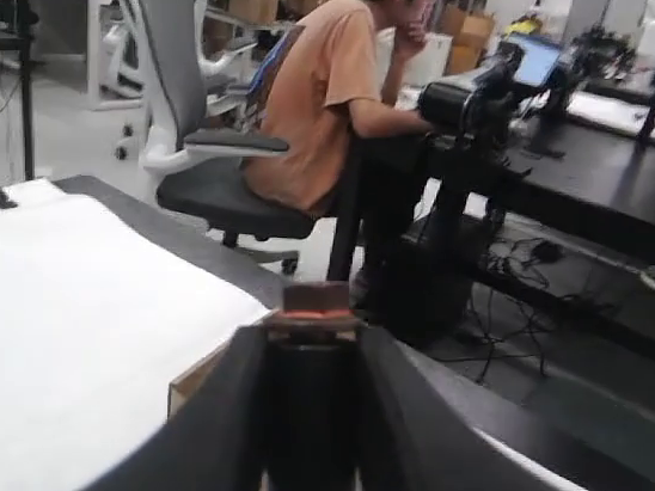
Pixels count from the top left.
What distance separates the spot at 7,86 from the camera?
About 338.2 cm from the camera.
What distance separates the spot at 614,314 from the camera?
About 220.5 cm from the camera.
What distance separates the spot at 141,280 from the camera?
About 64.2 cm from the camera.
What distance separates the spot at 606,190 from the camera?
About 128.4 cm from the camera.
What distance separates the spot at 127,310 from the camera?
About 59.1 cm from the camera.
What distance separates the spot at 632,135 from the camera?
About 185.6 cm from the camera.
